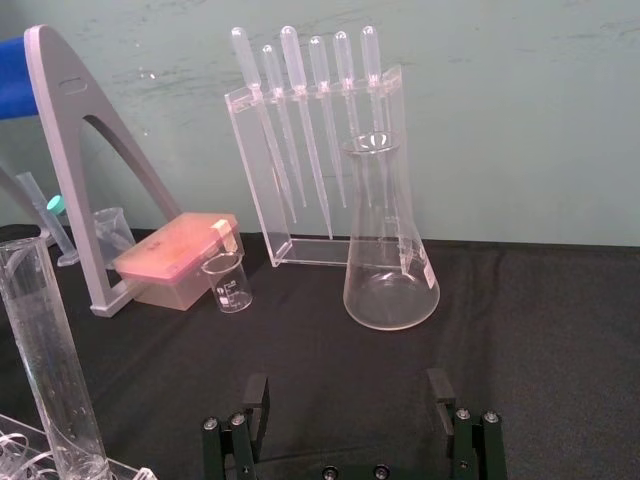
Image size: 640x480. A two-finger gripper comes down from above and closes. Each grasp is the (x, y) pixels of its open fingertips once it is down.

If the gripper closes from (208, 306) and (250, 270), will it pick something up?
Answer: Yes

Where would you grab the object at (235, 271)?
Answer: [[202, 298], [259, 277]]

